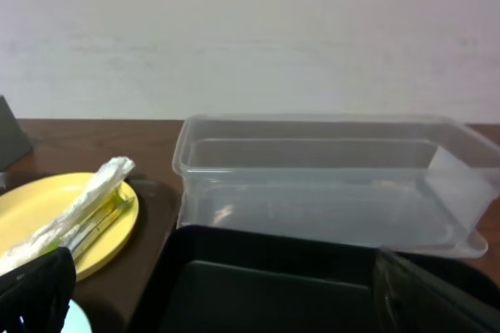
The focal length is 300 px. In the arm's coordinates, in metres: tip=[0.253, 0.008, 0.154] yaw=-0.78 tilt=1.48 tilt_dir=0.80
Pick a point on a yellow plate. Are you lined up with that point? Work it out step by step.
Yellow plate: pixel (8, 220)
Where the gripper would land if lowered straight down: below the picture
Offset right in the picture ≈ -0.257 m
Offset up in the picture ≈ 0.207 m
Picture right, in the arm's axes = (cos(yaw), sin(yaw)) = (cos(-0.78), sin(-0.78)) = (0.711, -0.703)
Picture up, in the arm's axes = (-sin(yaw), cos(yaw)) = (0.703, 0.711)
Move = offset right × picture right + offset up × picture up = -0.257 × (0.711, -0.703) + 0.207 × (0.703, 0.711) = (-0.037, 0.328) m
Goal = tip + move = (0.253, 0.008) + (-0.037, 0.328) = (0.216, 0.336) m
Distance to move = √((-0.037)² + 0.328²) = 0.330 m
Lined up (within 0.02 m)? 0.330 ≥ 0.02, so no
